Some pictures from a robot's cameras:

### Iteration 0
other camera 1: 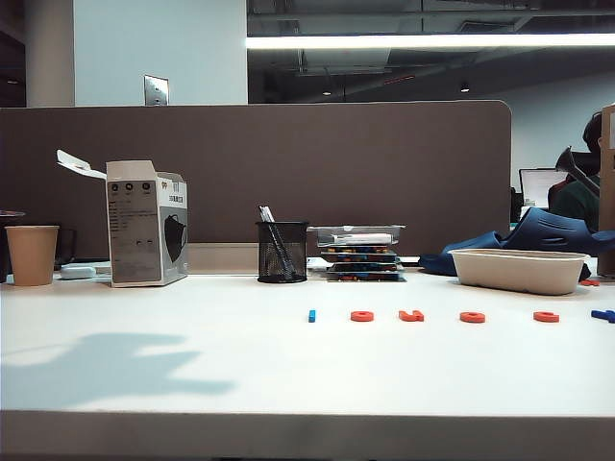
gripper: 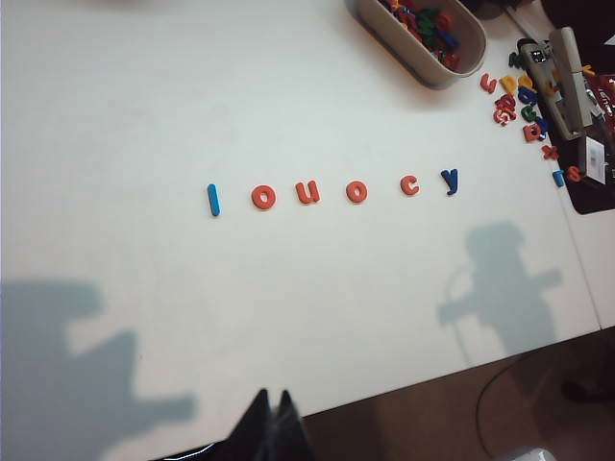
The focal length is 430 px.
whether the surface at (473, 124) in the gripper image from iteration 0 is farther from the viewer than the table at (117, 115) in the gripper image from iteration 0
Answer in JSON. {"result": true}
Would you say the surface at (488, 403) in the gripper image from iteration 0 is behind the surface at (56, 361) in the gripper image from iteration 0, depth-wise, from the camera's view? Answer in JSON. {"result": true}

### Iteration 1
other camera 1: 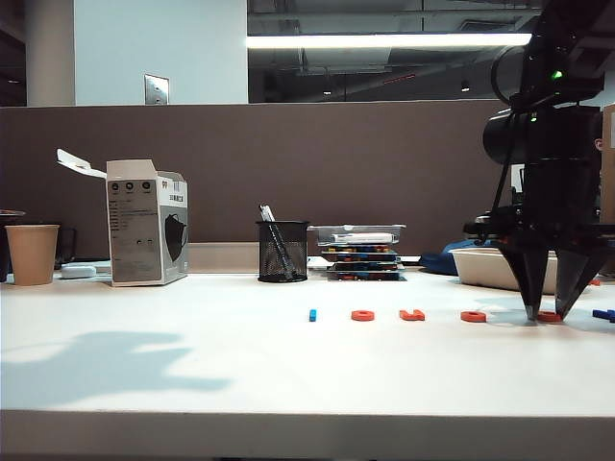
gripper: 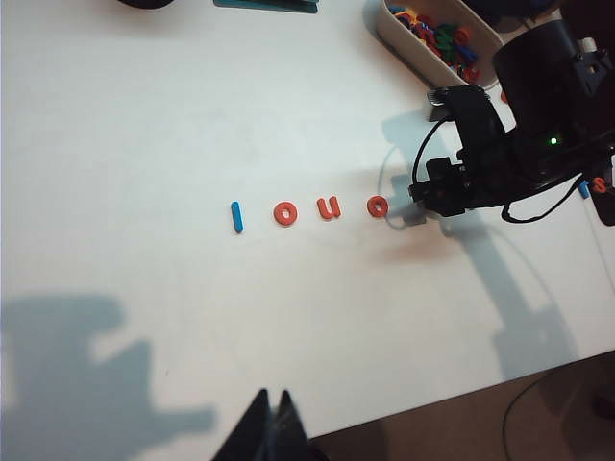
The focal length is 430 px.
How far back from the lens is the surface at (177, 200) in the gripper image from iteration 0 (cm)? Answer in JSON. {"result_cm": 42.0}
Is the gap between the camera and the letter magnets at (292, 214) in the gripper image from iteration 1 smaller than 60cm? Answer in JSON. {"result": true}
